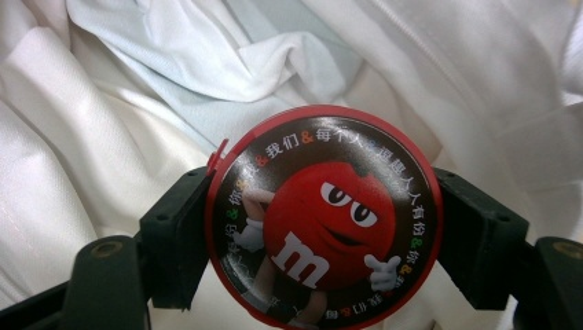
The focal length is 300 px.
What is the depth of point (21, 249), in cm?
14.7
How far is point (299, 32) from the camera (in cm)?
16.0
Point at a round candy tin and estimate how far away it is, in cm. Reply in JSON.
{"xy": [322, 215], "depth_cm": 6.7}
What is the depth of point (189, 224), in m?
0.067
